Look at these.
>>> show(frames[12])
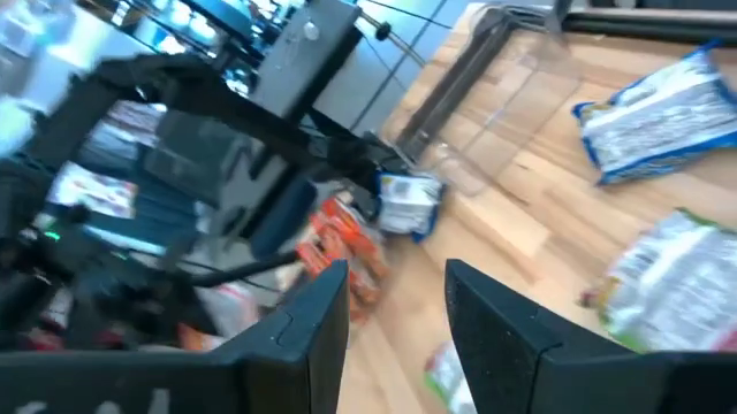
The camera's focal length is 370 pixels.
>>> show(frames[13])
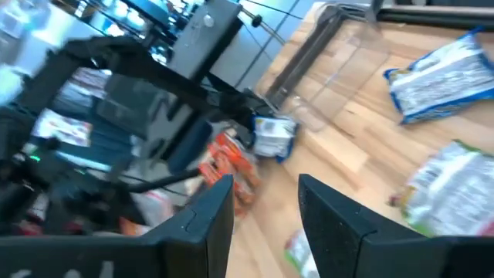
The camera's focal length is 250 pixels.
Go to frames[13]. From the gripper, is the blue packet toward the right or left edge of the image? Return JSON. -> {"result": "right"}
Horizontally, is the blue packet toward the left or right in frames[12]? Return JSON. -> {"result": "right"}
